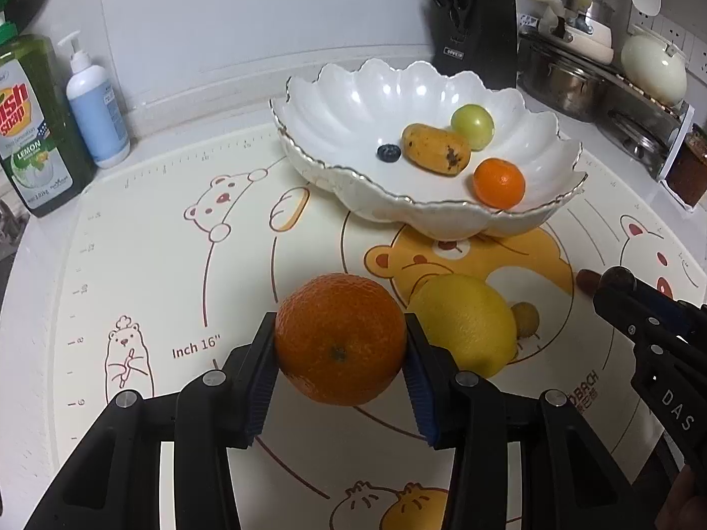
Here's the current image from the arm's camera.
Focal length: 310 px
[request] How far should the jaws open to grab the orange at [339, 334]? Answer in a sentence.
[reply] The orange at [339, 334] measures 4.3 centimeters across.
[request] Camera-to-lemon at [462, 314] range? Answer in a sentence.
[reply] The distance between the lens and the lemon at [462, 314] is 12.7 centimeters.
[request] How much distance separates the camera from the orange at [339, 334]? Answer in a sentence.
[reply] The orange at [339, 334] is at a depth of 8.8 centimeters.
